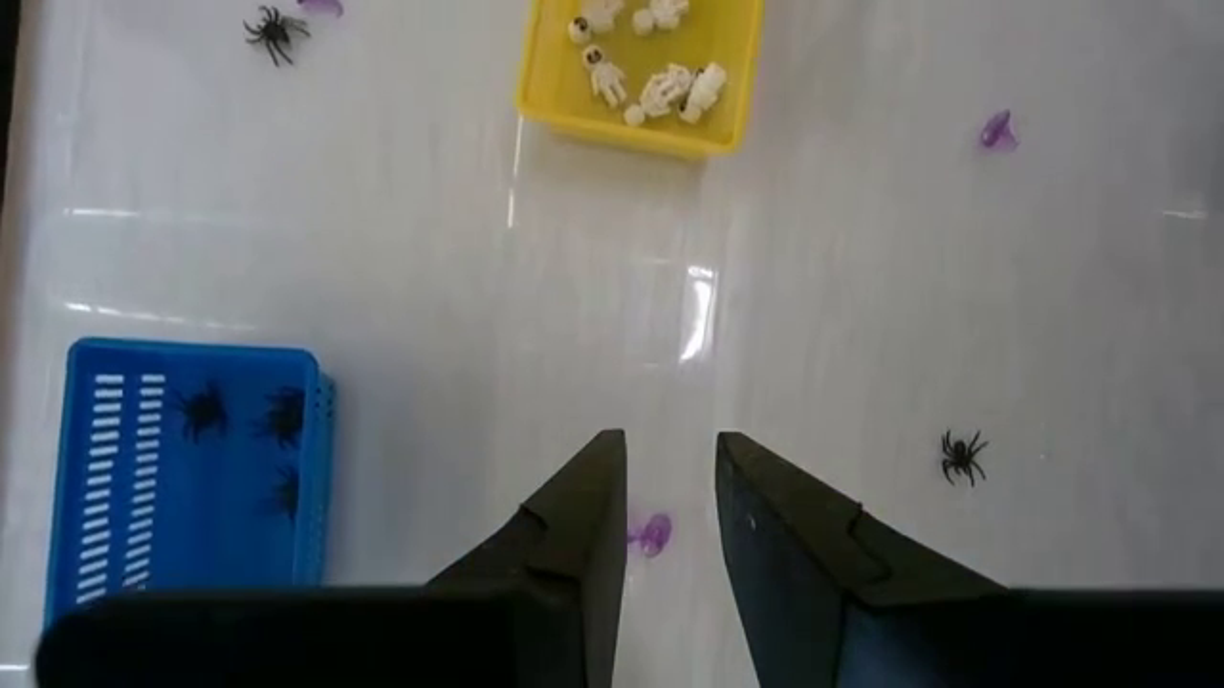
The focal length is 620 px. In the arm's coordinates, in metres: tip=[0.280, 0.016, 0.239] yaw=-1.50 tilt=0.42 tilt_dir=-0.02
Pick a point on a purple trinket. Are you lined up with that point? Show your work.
Purple trinket: pixel (651, 532)
Where the gripper would land: (620, 414)
Offset right in the image ≈ 0.017 m
Offset up in the image ≈ -0.066 m
Image right, in the arm's axes = (cos(yaw), sin(yaw)) = (cos(-1.50), sin(-1.50)) = (0.071, -0.997)
Image up, in the arm's axes = (-sin(yaw), cos(yaw)) = (0.997, 0.071)
Move = offset right * image right + offset up * image up = 0.017 * (0.071, -0.997) + (-0.066) * (0.997, 0.071) = (-0.065, -0.022) m
Target = tip + move = (0.280, 0.016) + (-0.065, -0.022) = (0.215, -0.006) m
Length of the move = sqrt((-0.065)^2 + (-0.022)^2) = 0.069 m
Lined up (within 0.02 m)? 0.069 >= 0.02, so no
